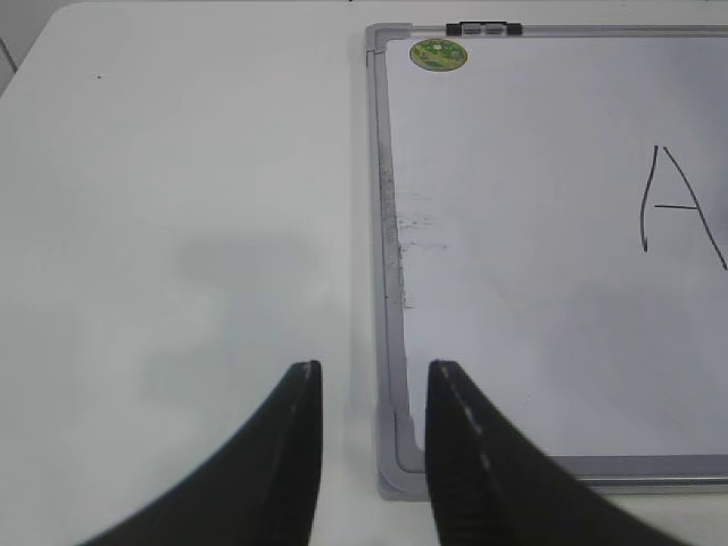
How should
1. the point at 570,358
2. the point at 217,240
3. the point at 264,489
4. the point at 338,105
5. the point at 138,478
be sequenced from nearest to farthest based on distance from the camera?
the point at 264,489 → the point at 138,478 → the point at 570,358 → the point at 217,240 → the point at 338,105

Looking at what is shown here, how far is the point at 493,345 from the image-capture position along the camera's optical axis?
1.104 ft

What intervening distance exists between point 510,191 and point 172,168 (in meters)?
0.259

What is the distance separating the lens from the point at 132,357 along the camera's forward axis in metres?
0.333

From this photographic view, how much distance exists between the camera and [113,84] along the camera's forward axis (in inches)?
19.77

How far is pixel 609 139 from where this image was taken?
0.456m

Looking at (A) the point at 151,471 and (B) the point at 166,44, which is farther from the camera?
(B) the point at 166,44

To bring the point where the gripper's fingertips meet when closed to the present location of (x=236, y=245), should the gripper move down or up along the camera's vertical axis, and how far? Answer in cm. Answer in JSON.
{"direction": "up", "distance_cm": 3.8}

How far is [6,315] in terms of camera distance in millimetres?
351

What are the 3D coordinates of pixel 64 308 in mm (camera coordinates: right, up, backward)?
(-188, -34, -354)

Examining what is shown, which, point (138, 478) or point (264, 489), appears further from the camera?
point (138, 478)

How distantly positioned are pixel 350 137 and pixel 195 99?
0.475 ft

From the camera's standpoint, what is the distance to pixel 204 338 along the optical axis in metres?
0.341

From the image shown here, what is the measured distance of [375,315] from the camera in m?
0.349

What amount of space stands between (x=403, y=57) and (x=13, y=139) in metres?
0.342

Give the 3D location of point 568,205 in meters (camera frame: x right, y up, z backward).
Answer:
(0.149, 0.036, -0.410)

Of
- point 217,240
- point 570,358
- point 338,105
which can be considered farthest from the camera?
point 338,105

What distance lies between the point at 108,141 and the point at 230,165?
0.105 metres

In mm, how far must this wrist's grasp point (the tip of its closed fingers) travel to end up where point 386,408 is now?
194

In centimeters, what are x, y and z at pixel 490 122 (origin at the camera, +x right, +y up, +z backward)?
(10.6, 11.1, -47.0)

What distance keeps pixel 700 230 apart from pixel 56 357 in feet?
1.405

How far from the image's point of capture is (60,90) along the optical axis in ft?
1.630

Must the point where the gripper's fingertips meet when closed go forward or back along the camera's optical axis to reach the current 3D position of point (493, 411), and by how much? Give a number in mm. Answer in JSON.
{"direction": "back", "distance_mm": 28}

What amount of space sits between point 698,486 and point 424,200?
0.237 meters

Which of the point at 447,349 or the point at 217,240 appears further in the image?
the point at 217,240

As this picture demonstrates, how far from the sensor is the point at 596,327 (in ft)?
1.131

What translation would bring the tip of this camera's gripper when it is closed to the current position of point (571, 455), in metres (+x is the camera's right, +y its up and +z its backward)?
(0.106, -0.073, -0.174)
